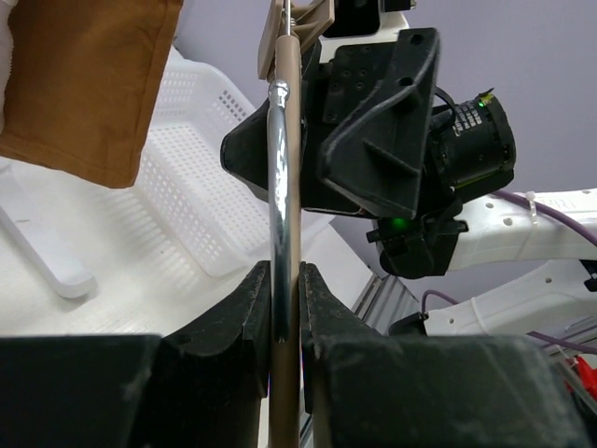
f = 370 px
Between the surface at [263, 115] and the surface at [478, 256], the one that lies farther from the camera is the surface at [478, 256].
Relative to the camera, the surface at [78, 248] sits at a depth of 405 mm.
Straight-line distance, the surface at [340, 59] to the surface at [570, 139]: 539 mm.
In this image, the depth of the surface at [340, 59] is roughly 225 mm.
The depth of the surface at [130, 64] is 224 mm.
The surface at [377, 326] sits 676 mm from the camera.
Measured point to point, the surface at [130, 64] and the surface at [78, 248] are 262 mm apart.
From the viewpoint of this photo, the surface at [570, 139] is 577 mm away.
